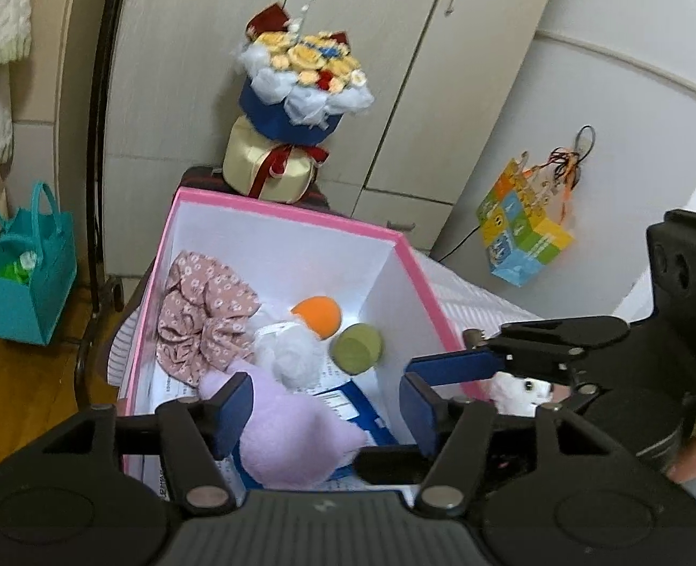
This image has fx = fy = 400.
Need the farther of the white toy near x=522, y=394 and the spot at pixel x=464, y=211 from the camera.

the spot at pixel x=464, y=211

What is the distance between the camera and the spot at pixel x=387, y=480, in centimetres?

The spot at pixel x=387, y=480 sits about 14.8 centimetres away.

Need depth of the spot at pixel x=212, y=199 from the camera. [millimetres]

About 303 millimetres from the camera.

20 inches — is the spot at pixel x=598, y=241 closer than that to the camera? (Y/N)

N

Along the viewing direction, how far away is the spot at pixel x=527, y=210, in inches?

Around 33.3 inches.

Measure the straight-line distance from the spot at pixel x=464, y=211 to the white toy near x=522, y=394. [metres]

That's roughly 0.996 metres.

